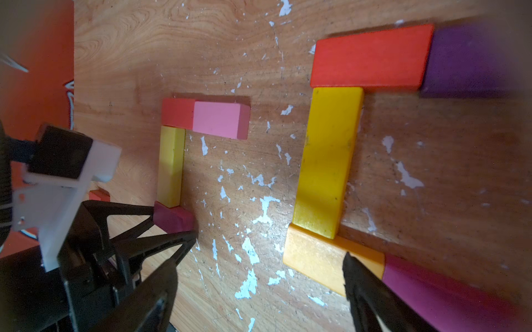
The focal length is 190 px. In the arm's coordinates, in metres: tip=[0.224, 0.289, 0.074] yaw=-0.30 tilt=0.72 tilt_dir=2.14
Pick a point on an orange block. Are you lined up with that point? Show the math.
Orange block: at (313, 259)
Spot straight below the gripper: (297, 237)
Error right in the image ≈ 0.012 m
Error up in the image ≈ -0.012 m
Image right, in the arm's axes = (cos(yaw), sin(yaw)) = (cos(-0.30), sin(-0.30)) = (0.955, -0.296)
Image up, in the arm's axes = (-sin(yaw), cos(yaw)) = (0.296, 0.955)
Move = error right * image right + error up * image up = 0.012 * (0.955, -0.296) + (-0.012) * (0.296, 0.955) = (0.008, -0.015) m
New position = tip + move = (0.224, 0.289) + (0.008, -0.015) = (0.232, 0.274) m
Length of the move = sqrt(0.008^2 + (-0.015)^2) = 0.017 m
Lined up (within 0.02 m)? 0.017 < 0.02, so yes
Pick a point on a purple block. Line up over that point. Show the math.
Purple block: at (466, 60)
Spot straight below the gripper: (297, 237)
Error right in the image ≈ 0.081 m
Error up in the image ≈ 0.095 m
Image right, in the arm's axes = (cos(yaw), sin(yaw)) = (cos(-0.30), sin(-0.30)) = (0.955, -0.296)
Image up, in the arm's axes = (-sin(yaw), cos(yaw)) = (0.296, 0.955)
Move = error right * image right + error up * image up = 0.081 * (0.955, -0.296) + 0.095 * (0.296, 0.955) = (0.105, 0.067) m
New position = tip + move = (0.224, 0.289) + (0.105, 0.067) = (0.329, 0.356) m
Length of the move = sqrt(0.105^2 + 0.067^2) = 0.125 m
Lined up already (within 0.02 m)? 0.125 >= 0.02, so no
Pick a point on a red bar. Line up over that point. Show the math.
Red bar: at (368, 57)
Spot straight below the gripper: (297, 237)
Error right in the image ≈ 0.042 m
Error up in the image ≈ 0.106 m
Image right, in the arm's axes = (cos(yaw), sin(yaw)) = (cos(-0.30), sin(-0.30)) = (0.955, -0.296)
Image up, in the arm's axes = (-sin(yaw), cos(yaw)) = (0.296, 0.955)
Move = error right * image right + error up * image up = 0.042 * (0.955, -0.296) + 0.106 * (0.296, 0.955) = (0.071, 0.089) m
New position = tip + move = (0.224, 0.289) + (0.071, 0.089) = (0.295, 0.378) m
Length of the move = sqrt(0.071^2 + 0.089^2) = 0.114 m
Lined up already (within 0.02 m)? 0.114 >= 0.02, so no
